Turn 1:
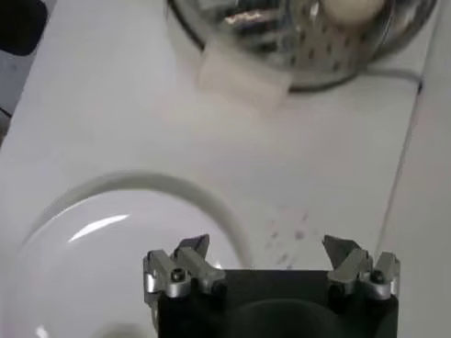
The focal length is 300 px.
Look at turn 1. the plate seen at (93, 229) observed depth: 435 mm.
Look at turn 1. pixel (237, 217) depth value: 472 mm.
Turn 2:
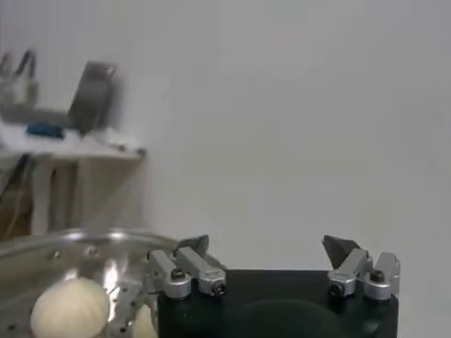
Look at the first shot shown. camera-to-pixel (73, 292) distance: 433 mm.
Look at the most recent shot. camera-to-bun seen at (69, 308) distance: 323 mm.
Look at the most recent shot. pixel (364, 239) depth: 422 mm.
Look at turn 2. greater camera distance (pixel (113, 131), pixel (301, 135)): Pixel (113, 131).
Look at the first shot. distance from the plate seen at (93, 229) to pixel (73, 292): 90 mm.
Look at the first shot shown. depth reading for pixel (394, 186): 504 mm.
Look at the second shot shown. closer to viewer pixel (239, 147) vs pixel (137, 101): Pixel (239, 147).
